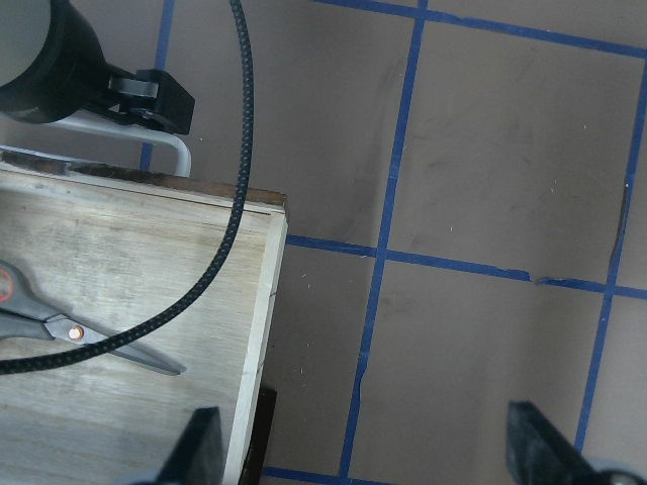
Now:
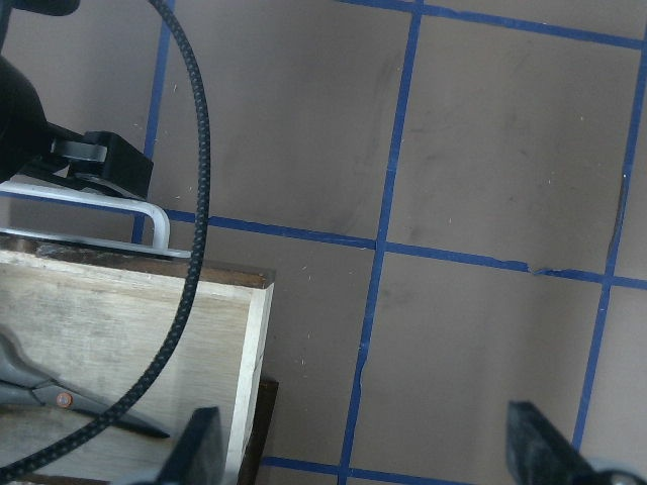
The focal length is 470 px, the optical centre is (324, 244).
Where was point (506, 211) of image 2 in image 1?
[508, 220]
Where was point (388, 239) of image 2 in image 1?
[389, 247]
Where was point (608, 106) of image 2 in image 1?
[611, 115]
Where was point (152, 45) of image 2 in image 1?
[150, 48]
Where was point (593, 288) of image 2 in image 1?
[595, 298]
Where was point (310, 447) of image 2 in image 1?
[309, 456]
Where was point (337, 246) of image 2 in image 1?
[337, 253]
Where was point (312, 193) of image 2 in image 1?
[313, 200]
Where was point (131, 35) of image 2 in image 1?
[129, 38]
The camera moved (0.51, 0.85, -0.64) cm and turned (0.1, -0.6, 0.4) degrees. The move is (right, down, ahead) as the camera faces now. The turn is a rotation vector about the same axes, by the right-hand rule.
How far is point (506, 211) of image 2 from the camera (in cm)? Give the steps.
Match in image 1: (508, 220)
Lens distortion: small
Corrected for the turn = (508, 220) rotated by (-0.1, 0.6, -0.4) degrees = (514, 219)
Shift in x = 514 − 506 = 8 px, too small to triangulate
Estimated depth ≈ 47.3 cm
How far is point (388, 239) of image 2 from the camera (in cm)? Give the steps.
Match in image 1: (389, 247)
Lens distortion: small
Corrected for the turn = (389, 247) rotated by (-0.1, 0.6, -0.4) degrees = (394, 247)
Shift in y = 247 − 239 = 8 px, too small to triangulate
Estimated depth ≈ 47.3 cm
